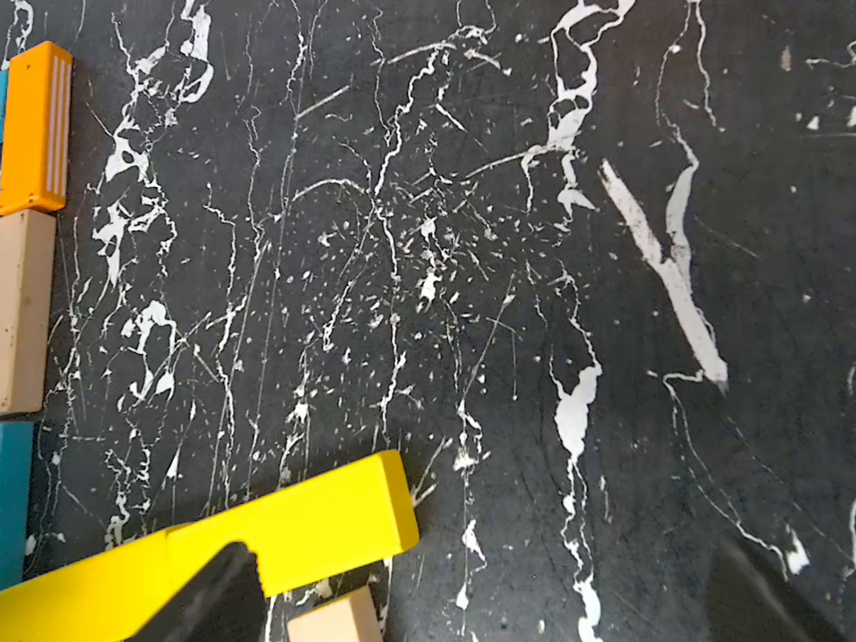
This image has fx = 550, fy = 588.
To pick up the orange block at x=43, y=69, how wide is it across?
31 millimeters
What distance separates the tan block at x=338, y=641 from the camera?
177 millimeters
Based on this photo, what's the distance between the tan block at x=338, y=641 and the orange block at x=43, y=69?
297 millimeters
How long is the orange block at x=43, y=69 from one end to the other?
87 millimeters
